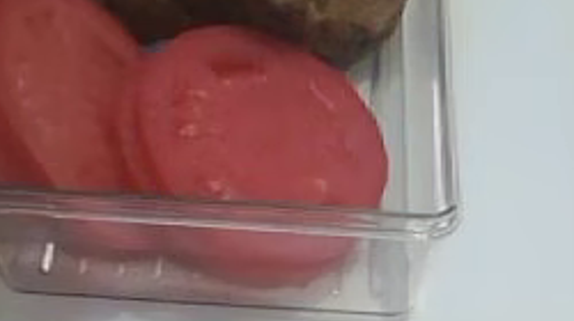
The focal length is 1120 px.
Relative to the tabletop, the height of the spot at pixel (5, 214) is 39 millimetres.
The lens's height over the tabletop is 269 millimetres.
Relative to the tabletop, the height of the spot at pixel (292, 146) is 25 millimetres.
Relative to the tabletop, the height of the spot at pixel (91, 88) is 40 millimetres.
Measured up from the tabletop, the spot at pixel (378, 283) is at 0 millimetres.
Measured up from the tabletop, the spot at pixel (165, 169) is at 38 millimetres.
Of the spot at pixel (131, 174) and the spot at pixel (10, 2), the spot at pixel (131, 174) is lower.
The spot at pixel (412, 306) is 0 millimetres above the tabletop.
